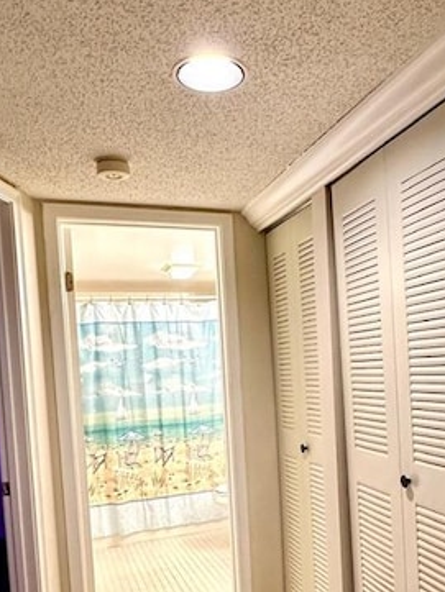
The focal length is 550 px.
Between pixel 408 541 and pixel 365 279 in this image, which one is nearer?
pixel 408 541

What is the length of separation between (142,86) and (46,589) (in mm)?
1963

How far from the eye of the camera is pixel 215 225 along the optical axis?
2.81 metres

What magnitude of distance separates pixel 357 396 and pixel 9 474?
146 cm

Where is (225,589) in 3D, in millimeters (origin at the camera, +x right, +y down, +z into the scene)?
(22, 1869, 3170)

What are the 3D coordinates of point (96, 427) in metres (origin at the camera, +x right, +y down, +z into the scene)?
(-1.02, 1.13, 4.51)

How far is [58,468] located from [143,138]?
1.47m

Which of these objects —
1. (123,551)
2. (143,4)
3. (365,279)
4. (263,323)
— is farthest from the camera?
(123,551)

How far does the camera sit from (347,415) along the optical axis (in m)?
2.03

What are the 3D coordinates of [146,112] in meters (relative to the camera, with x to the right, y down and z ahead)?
(-0.20, -0.50, 1.77)

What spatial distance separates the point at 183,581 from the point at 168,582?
96mm

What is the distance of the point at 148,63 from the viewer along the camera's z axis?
59.1 inches

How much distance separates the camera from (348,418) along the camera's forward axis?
6.63 feet

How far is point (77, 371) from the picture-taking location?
259 cm

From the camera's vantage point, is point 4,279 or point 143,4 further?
point 4,279

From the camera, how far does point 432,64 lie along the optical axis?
148cm

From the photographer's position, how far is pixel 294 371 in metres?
2.52

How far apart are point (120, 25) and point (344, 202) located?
1004 mm

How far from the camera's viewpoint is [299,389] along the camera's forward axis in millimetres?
2466

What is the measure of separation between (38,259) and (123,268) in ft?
6.25

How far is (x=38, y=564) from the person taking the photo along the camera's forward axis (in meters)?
2.19

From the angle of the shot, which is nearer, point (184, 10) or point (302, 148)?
point (184, 10)

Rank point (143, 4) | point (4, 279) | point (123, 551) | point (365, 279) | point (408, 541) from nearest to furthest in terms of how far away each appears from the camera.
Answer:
point (143, 4) → point (408, 541) → point (365, 279) → point (4, 279) → point (123, 551)
